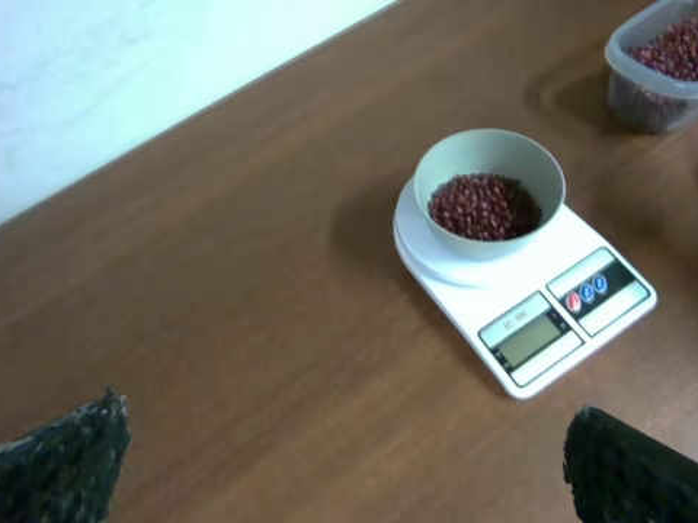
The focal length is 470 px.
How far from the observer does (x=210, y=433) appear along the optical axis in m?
0.402

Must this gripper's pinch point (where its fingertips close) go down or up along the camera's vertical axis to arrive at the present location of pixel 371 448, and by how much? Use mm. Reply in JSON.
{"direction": "down", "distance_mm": 115}

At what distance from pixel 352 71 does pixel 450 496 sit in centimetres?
51.0

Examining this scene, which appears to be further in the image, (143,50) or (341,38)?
(341,38)

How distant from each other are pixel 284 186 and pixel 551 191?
0.927ft

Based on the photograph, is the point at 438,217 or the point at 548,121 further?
the point at 548,121

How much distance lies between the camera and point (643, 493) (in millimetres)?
75

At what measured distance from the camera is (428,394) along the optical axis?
0.391m

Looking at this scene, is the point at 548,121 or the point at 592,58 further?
the point at 592,58

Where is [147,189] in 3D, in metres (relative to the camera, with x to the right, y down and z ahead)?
(-0.241, -0.086, 0.567)

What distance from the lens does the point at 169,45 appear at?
549mm

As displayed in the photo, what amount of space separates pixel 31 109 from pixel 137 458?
0.389m

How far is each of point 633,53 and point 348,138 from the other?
318mm

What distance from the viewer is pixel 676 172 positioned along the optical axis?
1.523ft

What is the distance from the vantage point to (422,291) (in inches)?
17.33

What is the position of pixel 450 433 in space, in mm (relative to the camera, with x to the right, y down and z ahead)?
(80, 137, 372)

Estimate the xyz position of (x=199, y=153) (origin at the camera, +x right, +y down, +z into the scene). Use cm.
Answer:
(-18.5, -13.4, 58.7)

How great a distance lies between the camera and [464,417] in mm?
376

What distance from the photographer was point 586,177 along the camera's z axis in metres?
0.477

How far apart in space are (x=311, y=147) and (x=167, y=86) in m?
0.196

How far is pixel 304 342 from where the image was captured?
432 millimetres

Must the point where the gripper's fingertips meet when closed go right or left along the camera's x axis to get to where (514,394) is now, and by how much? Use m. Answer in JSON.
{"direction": "right", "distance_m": 0.129}

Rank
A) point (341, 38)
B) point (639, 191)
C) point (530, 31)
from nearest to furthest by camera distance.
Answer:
1. point (639, 191)
2. point (530, 31)
3. point (341, 38)

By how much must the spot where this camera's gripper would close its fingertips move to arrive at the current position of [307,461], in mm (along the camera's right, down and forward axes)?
(-33, 126, 283)

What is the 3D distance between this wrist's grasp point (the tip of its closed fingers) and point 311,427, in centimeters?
31.5

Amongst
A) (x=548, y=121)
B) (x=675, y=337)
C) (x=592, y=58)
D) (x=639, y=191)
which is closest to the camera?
(x=675, y=337)

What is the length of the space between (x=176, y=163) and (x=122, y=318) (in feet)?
0.683
